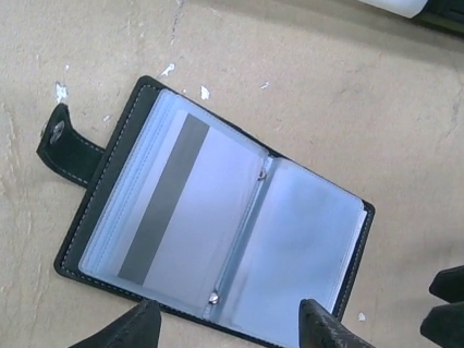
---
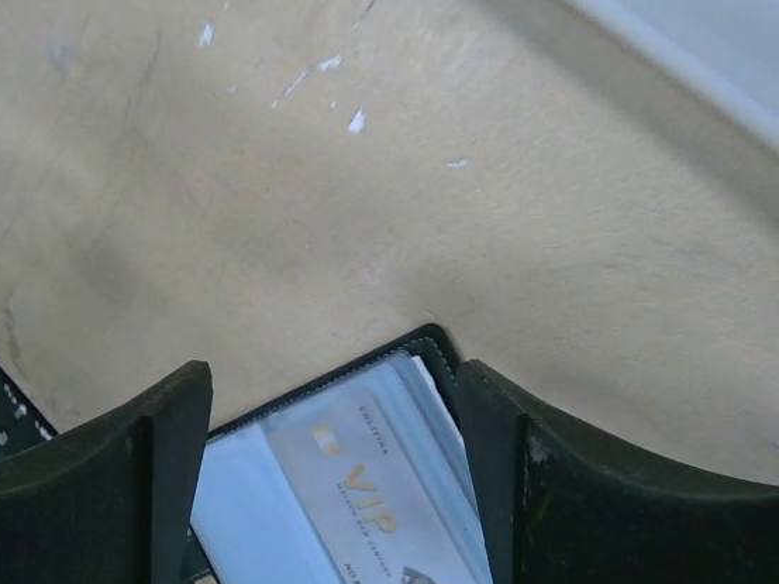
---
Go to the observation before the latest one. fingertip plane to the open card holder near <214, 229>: 6.6 centimetres.
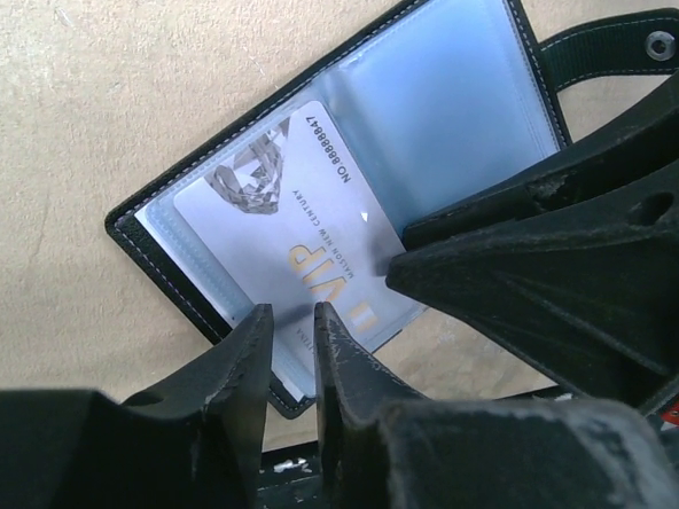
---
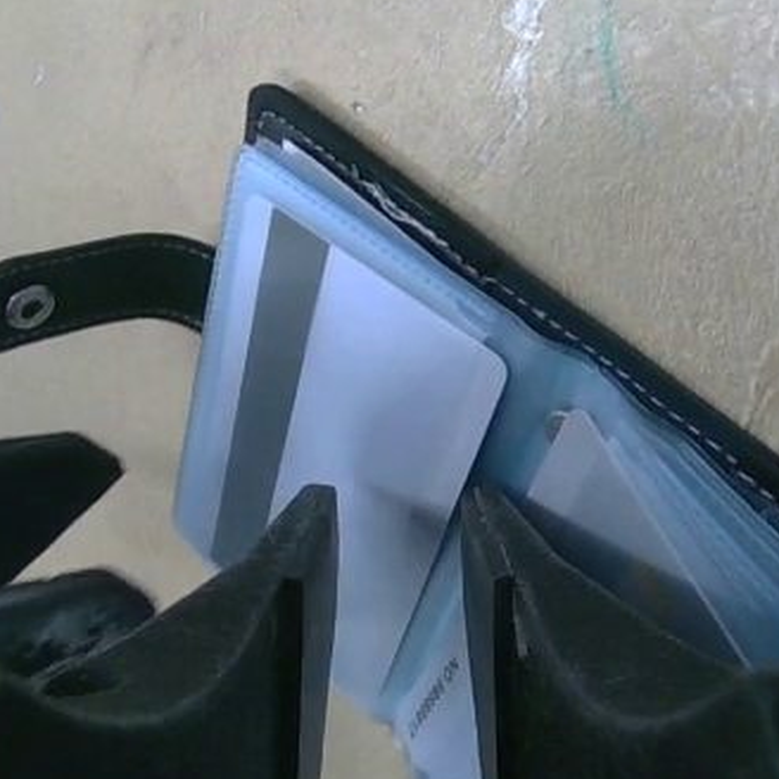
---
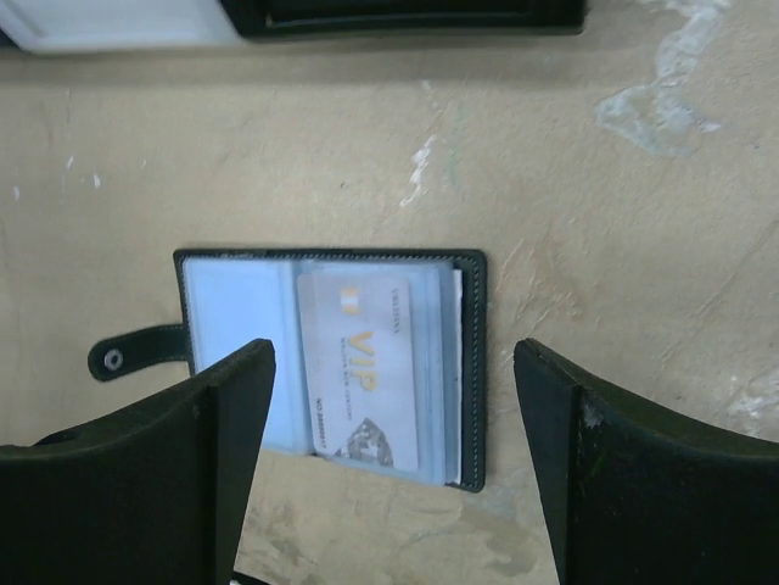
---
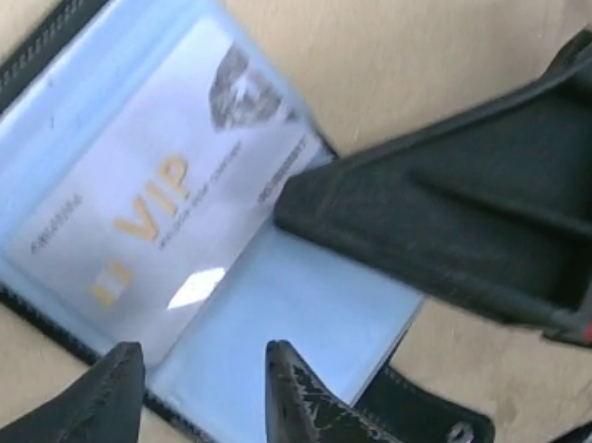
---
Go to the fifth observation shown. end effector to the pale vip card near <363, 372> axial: 2.3 centimetres.
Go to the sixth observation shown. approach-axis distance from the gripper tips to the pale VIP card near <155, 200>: 5.0 centimetres.
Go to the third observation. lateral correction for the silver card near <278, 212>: Left by 0.4 centimetres.
